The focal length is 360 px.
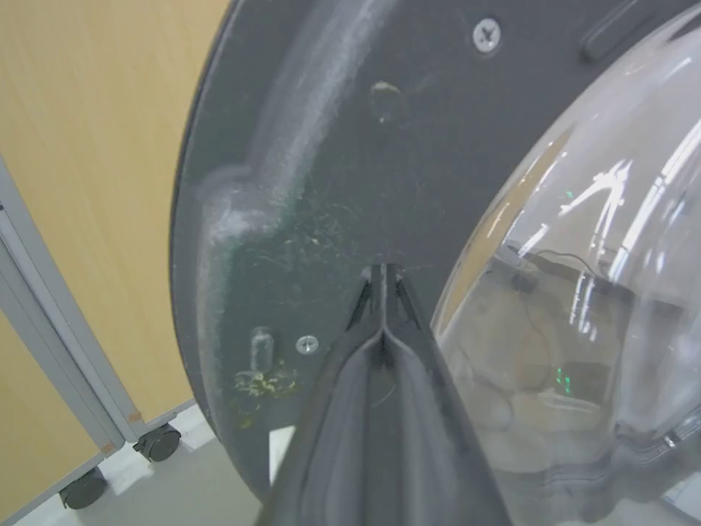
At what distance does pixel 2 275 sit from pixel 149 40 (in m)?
0.412

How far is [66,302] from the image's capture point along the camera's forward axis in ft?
2.009

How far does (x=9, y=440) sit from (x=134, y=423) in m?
0.188

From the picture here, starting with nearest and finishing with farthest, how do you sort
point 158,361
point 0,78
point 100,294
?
point 0,78 → point 100,294 → point 158,361

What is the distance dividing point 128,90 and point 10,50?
0.465 feet

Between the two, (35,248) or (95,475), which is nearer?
(35,248)

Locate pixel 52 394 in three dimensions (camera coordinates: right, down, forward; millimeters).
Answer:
(-500, 222, 636)

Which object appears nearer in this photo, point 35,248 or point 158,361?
point 35,248

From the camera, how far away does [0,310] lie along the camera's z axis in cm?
55.8

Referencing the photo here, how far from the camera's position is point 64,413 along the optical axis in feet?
2.153

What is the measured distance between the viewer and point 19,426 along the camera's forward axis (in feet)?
2.017

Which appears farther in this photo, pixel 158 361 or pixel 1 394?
pixel 158 361

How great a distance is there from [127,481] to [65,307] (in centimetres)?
35.7

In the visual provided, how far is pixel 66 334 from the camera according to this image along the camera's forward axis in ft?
2.053

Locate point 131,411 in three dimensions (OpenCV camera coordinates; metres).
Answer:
(-0.424, 0.290, 0.734)

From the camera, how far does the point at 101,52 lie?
53.8 cm

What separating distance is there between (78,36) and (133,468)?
0.758m

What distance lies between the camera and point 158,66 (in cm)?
58.7

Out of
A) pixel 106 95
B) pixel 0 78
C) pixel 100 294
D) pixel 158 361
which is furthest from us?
pixel 158 361

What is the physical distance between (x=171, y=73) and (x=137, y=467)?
0.736 meters

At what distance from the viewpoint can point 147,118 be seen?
1.977ft

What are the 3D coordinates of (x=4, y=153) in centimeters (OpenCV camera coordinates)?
(-47.6, -15.0, 51.2)

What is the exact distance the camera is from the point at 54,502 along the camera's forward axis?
691 millimetres
